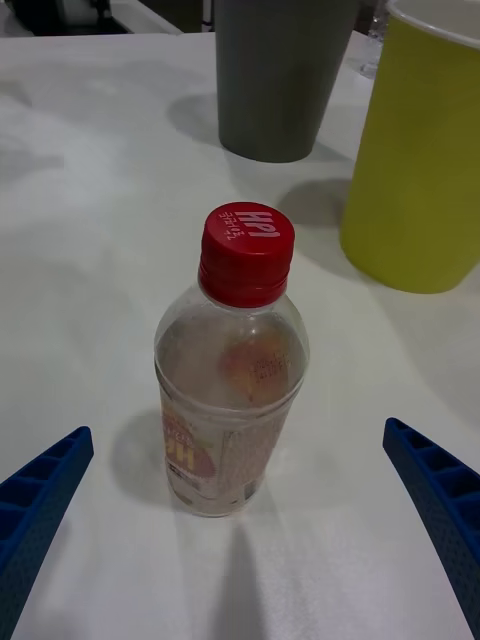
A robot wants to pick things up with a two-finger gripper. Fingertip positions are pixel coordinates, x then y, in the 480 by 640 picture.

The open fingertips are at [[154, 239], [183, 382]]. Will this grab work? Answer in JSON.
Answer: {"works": false, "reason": "slips"}

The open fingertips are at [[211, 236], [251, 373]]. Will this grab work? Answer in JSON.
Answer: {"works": true}

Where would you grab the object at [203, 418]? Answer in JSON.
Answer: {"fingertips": [[140, 306], [332, 313]]}

